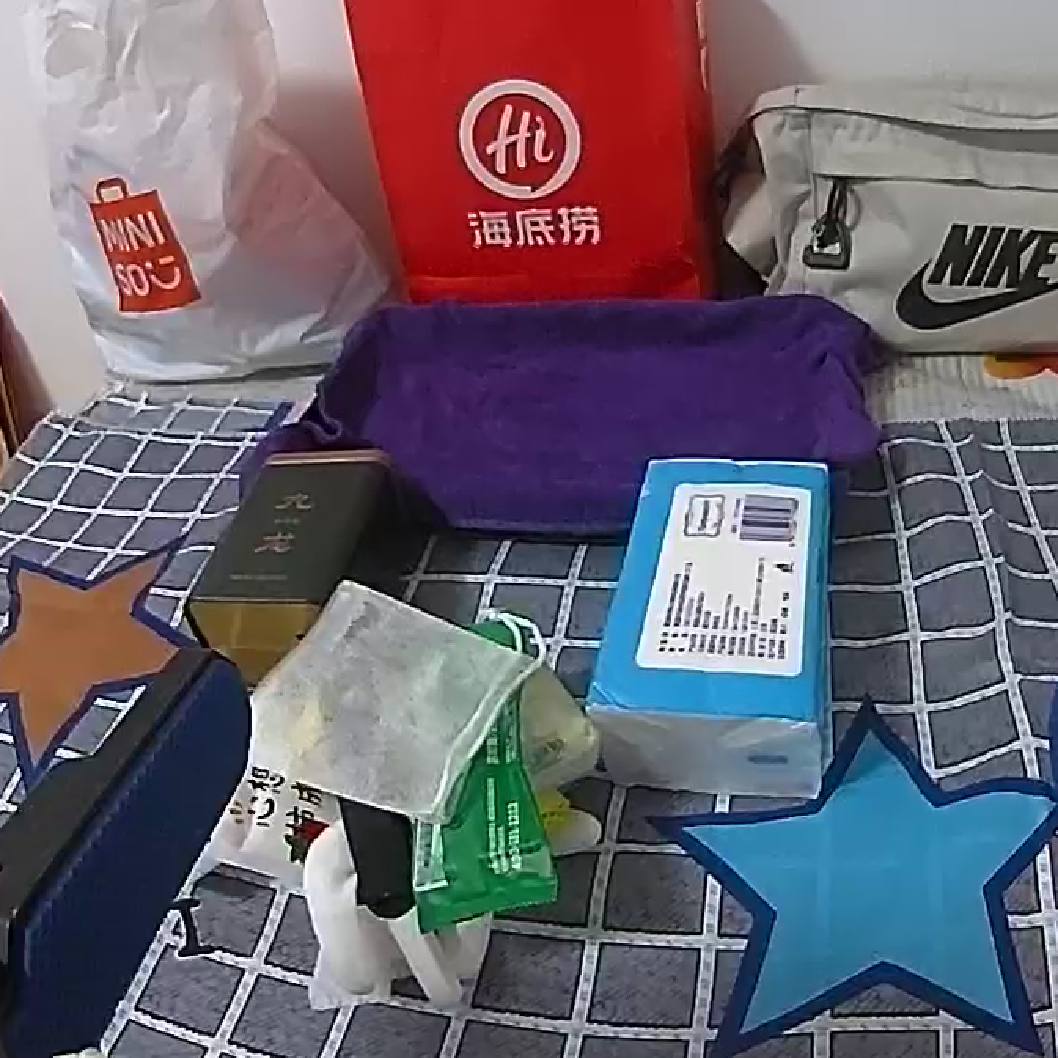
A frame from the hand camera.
1. If you push the brown star toward the centre of the photo, on which side of it are you, left or right?
left
2. Say the blue tissue pack is blown rightward. Does it drift toward the middle or the edge of the image?
the edge
3. If a camera's view just spans the grey Nike bag located at (959, 213), would the blue tissue pack at that same distance fit inside it too?
yes
4. If the camera had to face the blue tissue pack squarely, which way would it rotate, right or left?
right
